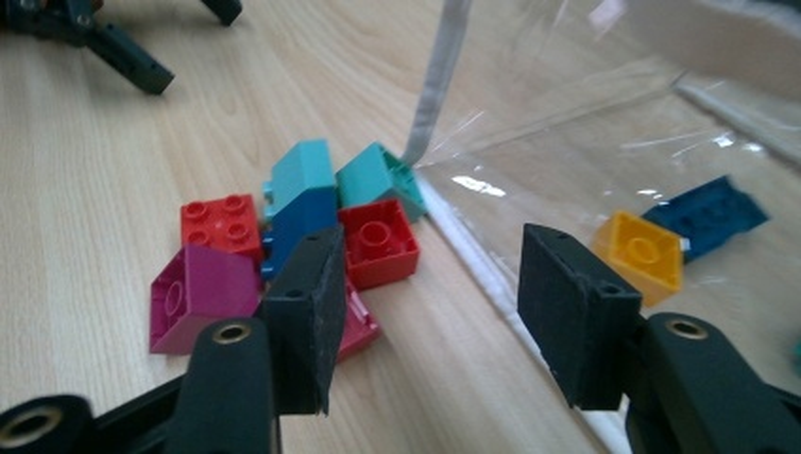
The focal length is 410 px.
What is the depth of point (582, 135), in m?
0.271
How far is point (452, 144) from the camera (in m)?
0.253
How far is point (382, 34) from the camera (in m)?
0.326
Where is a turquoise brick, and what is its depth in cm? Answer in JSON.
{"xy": [376, 178], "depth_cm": 19.2}
